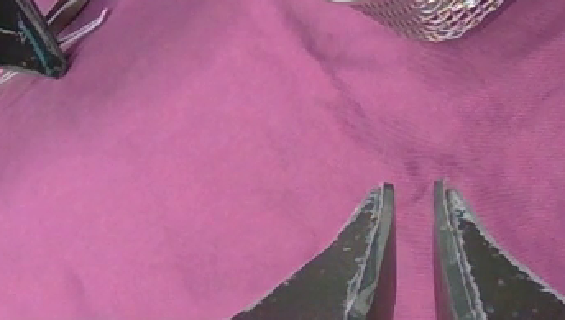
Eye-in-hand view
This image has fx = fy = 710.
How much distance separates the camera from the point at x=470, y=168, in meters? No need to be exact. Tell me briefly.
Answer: Looking through the camera, the point at x=470, y=168 is about 0.27 m away.
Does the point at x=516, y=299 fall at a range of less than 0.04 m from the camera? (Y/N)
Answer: N
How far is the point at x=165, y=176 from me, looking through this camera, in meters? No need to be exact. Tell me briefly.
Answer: Seen from the camera, the point at x=165, y=176 lies at a depth of 0.37 m.
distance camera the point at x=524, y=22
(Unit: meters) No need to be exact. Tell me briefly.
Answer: The range from the camera to the point at x=524, y=22 is 0.27 m.
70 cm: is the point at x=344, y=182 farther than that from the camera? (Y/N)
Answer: N
